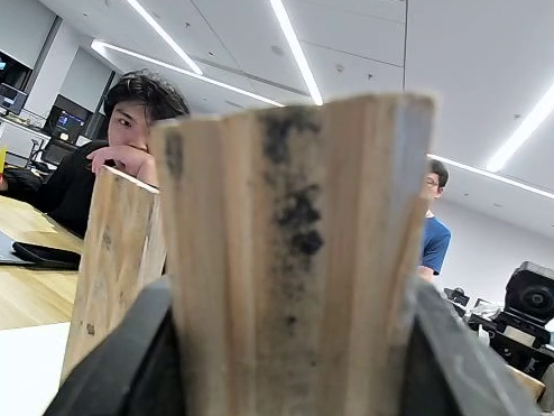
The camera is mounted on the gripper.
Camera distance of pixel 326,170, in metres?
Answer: approx. 0.055 m
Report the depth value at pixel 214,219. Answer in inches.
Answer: approx. 2.4 in
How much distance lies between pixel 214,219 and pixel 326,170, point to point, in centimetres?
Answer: approx. 2.1 cm
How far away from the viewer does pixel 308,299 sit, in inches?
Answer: approx. 2.3 in
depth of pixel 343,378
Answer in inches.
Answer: approx. 2.5 in
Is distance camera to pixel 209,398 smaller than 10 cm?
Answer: yes
